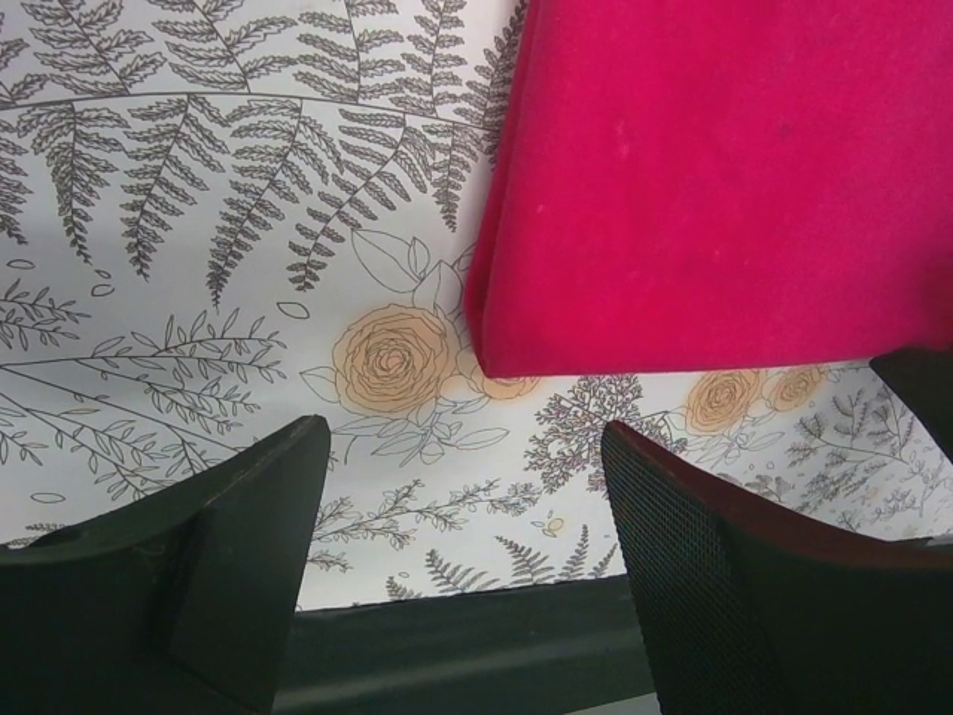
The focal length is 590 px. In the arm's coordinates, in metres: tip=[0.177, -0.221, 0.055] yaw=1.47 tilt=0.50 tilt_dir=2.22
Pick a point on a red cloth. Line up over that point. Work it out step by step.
Red cloth: pixel (722, 189)
Going straight down, the gripper lands at: (410, 355)
Error right in the picture ≈ 0.094 m
Error up in the picture ≈ 0.047 m
Picture right, in the arm's axes = (cos(yaw), sin(yaw)) = (cos(1.47), sin(1.47)) = (0.101, 0.995)
Picture up, in the arm's axes = (-sin(yaw), cos(yaw)) = (-0.995, 0.101)
Move = error right × picture right + error up × picture up = 0.094 × (0.101, 0.995) + 0.047 × (-0.995, 0.101) = (-0.037, 0.098) m
Target = tip + move = (0.177, -0.221) + (-0.037, 0.098) = (0.140, -0.123) m
Distance to move = √((-0.037)² + 0.098²) = 0.105 m
Lined up already (within 0.02 m)? 0.105 ≥ 0.02, so no
